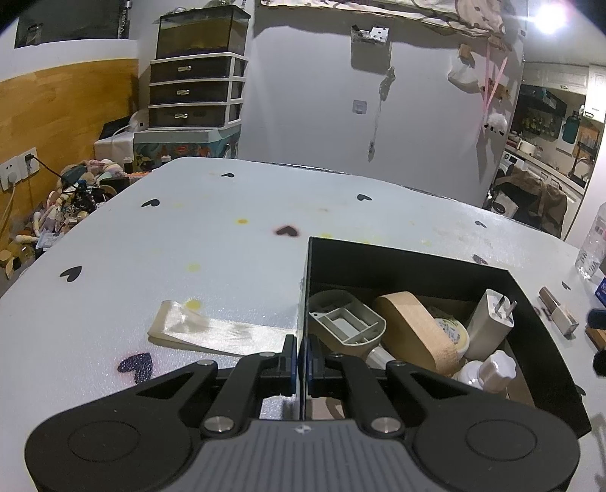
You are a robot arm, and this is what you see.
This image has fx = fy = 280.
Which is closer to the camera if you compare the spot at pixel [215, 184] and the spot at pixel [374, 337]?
the spot at pixel [374, 337]

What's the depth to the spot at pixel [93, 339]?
about 17.7 cm

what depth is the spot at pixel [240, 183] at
about 45.1 cm

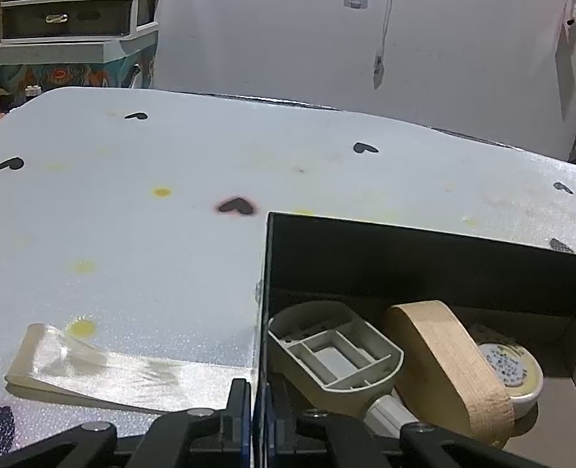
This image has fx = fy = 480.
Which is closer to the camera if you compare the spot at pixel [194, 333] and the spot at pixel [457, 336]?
the spot at pixel [457, 336]

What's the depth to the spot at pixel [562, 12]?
about 93.8 cm

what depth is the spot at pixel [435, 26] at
about 101.8 cm

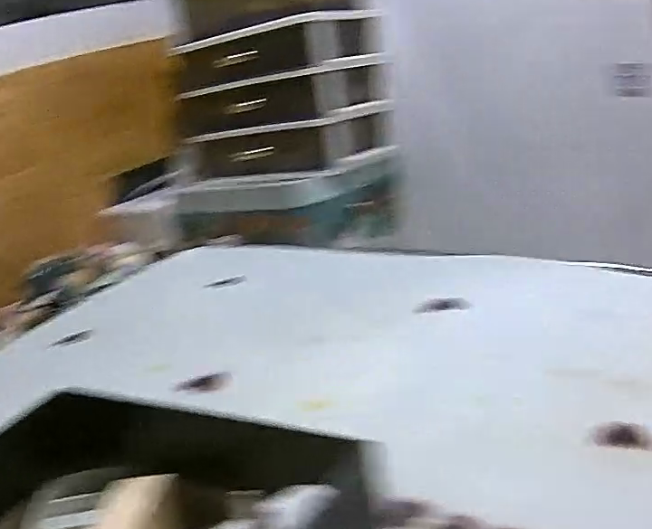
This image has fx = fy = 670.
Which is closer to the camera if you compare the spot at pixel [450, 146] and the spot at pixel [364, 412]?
the spot at pixel [364, 412]

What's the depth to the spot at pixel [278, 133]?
about 116.1 cm

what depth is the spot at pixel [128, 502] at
about 27.5 cm

